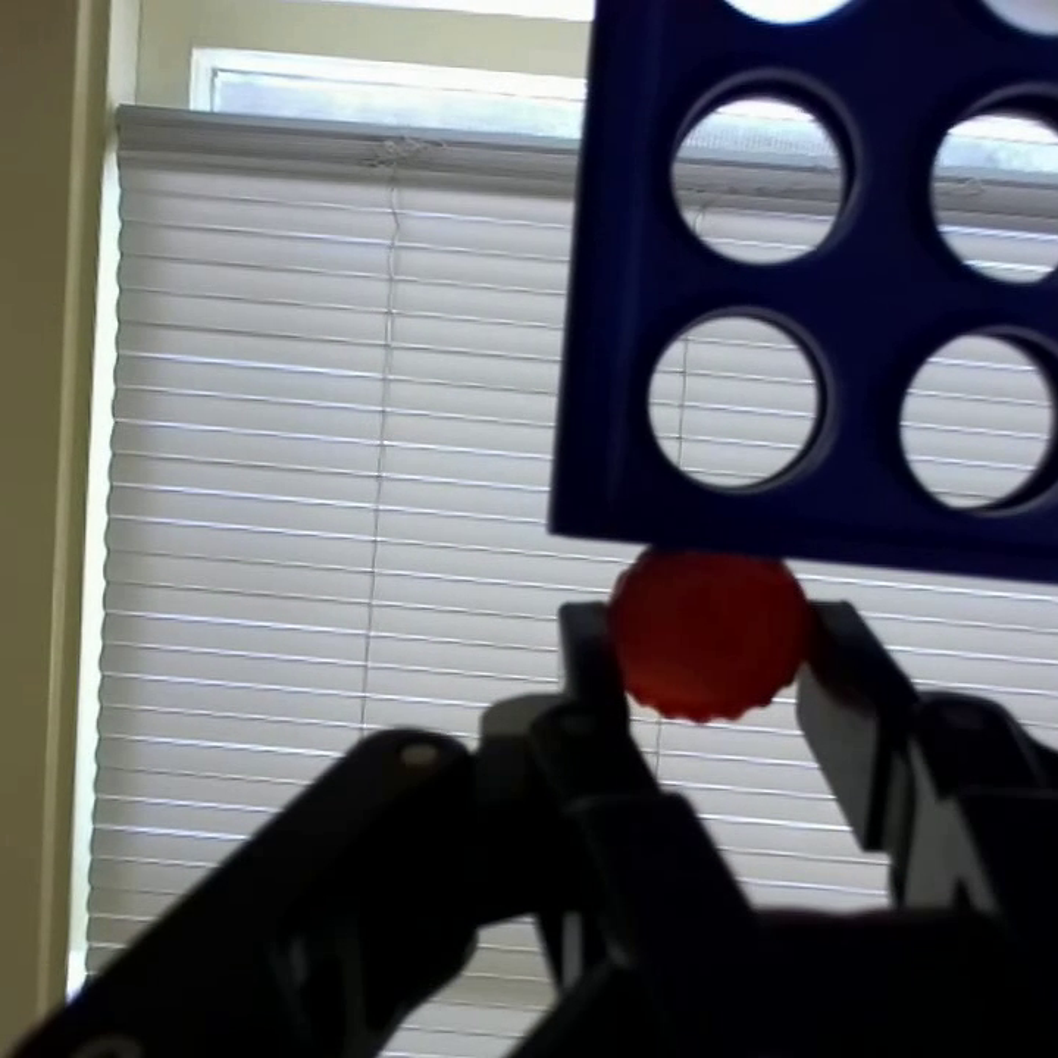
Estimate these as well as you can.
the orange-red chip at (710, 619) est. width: 1.1 in
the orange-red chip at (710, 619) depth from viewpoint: 6.2 in
